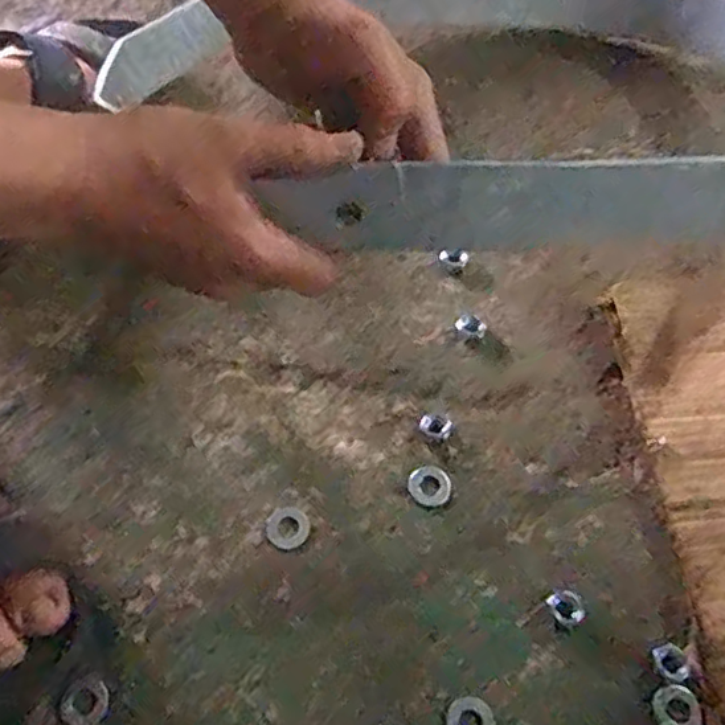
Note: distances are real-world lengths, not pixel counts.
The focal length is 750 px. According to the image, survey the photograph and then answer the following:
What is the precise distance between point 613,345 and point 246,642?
0.985 feet

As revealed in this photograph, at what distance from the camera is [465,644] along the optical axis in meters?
0.42

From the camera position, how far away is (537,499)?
1.510 ft

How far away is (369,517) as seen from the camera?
45.2 centimetres

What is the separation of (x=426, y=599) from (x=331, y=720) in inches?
3.24

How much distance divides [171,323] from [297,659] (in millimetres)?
238

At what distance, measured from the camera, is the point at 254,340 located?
513mm

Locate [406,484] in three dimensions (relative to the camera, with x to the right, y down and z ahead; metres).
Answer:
(0.027, 0.076, 0.462)

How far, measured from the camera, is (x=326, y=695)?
403mm

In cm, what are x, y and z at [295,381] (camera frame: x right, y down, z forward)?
(-4.5, 1.3, 49.8)

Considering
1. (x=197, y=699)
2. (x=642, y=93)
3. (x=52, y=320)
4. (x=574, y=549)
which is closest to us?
(x=197, y=699)

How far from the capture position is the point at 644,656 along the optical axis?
0.41 meters

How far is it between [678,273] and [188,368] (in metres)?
0.35

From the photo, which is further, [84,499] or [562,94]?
[562,94]

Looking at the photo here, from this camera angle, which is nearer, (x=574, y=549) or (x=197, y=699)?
(x=197, y=699)

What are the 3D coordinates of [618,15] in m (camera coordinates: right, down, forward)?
(0.231, -0.314, 0.675)

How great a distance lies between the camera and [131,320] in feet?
1.69

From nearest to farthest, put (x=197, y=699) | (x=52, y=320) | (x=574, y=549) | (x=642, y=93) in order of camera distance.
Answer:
(x=197, y=699), (x=574, y=549), (x=52, y=320), (x=642, y=93)

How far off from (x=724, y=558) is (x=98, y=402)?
0.40 m

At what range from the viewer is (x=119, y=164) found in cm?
31.6

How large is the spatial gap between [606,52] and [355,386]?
1.340ft

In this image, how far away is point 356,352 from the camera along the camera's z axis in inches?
20.14

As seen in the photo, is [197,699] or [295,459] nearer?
[197,699]
